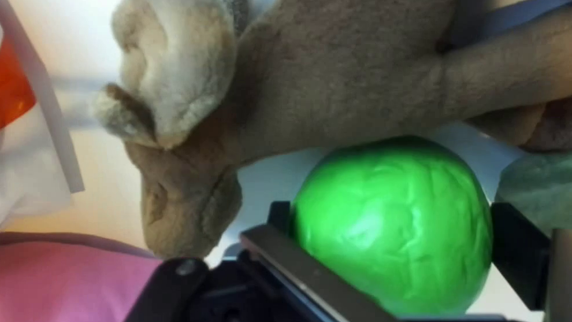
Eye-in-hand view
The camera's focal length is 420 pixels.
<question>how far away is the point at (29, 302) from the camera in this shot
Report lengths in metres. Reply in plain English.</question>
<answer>Somewhere near 0.206 metres.</answer>
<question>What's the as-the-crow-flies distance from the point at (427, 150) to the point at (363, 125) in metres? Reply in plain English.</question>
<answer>roughly 0.029 metres</answer>
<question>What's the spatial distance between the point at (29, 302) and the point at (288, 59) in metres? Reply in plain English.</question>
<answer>roughly 0.176 metres</answer>
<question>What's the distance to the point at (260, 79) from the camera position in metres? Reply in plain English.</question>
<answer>Its depth is about 0.122 metres.</answer>
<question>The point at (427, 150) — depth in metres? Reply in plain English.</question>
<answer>Roughly 0.138 metres from the viewpoint.</answer>
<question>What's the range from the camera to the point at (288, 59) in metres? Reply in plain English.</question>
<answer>The depth is 0.118 metres.</answer>
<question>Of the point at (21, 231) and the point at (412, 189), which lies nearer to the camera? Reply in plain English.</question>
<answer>The point at (412, 189) is nearer.</answer>
